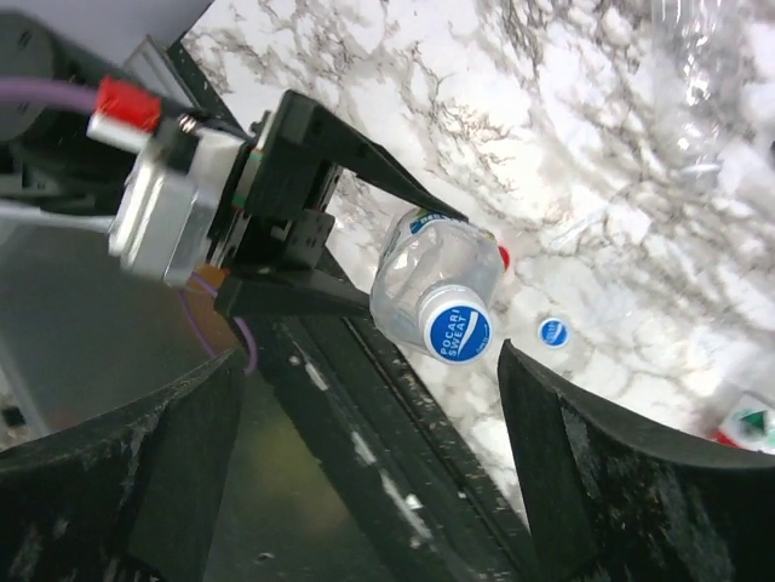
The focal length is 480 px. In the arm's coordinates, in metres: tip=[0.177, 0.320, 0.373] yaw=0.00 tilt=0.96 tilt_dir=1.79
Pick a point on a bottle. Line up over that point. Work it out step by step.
Bottle: pixel (440, 269)
Where the gripper would land: (414, 347)
Error right in the picture ≈ 0.005 m
Error up in the picture ≈ 0.035 m
Picture right, in the arm's axes = (cos(yaw), sin(yaw)) = (cos(0.00), sin(0.00)) = (1.000, 0.000)
Picture up, in the arm's axes = (-sin(yaw), cos(yaw)) = (0.000, 1.000)
Move = error right × picture right + error up × picture up = 0.005 × (1.000, 0.000) + 0.035 × (0.000, 1.000) = (0.005, 0.035) m
New position = tip + move = (0.177, 0.320) + (0.005, 0.035) = (0.182, 0.355) m
Distance to move = √(0.005² + 0.035²) = 0.035 m
Lined up already (within 0.02 m)? 0.035 ≥ 0.02, so no
